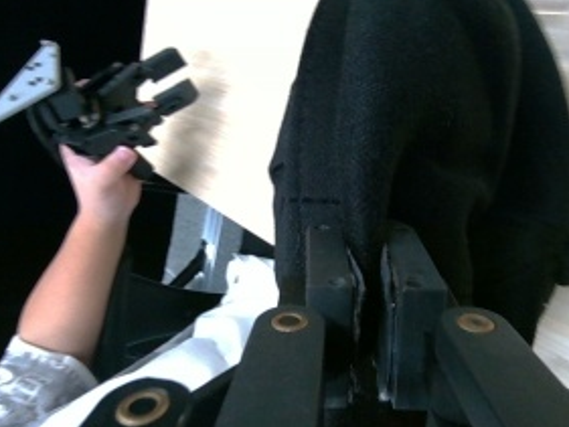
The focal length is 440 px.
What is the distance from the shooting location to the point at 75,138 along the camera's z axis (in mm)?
430

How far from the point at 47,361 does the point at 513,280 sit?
516mm

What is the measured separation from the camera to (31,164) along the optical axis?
1244 mm

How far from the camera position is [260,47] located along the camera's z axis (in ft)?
1.42

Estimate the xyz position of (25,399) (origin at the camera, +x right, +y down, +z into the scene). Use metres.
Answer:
(-0.275, 0.199, 0.485)

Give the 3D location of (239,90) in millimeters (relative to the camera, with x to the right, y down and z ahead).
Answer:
(-45, -127, 462)

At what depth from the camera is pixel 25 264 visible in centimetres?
136.0

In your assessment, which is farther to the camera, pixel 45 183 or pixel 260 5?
pixel 45 183

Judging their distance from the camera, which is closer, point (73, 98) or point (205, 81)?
point (73, 98)

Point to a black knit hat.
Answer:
(428, 112)

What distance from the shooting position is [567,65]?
23.0 cm

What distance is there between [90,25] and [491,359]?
1330 mm

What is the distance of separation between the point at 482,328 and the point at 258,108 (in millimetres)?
396

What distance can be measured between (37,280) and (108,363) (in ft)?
3.20

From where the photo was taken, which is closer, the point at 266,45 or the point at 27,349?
the point at 266,45

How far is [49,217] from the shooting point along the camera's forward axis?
1338mm

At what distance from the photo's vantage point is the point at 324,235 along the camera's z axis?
0.10 meters

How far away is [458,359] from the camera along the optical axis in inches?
2.42
